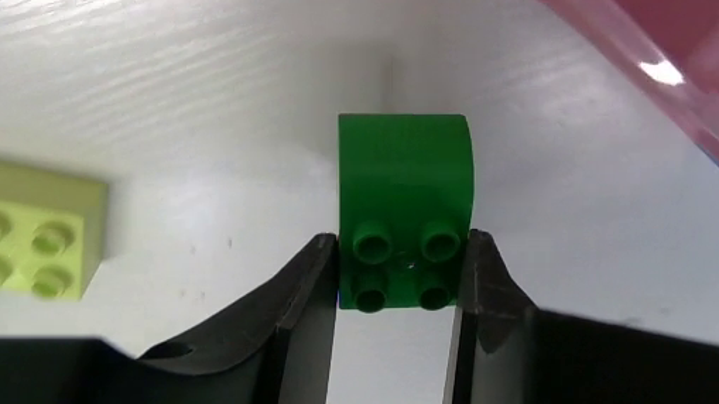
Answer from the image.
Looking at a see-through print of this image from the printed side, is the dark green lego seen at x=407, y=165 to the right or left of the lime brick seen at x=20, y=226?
Right.

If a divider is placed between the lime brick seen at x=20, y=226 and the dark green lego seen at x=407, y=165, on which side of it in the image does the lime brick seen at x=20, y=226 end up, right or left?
Left.

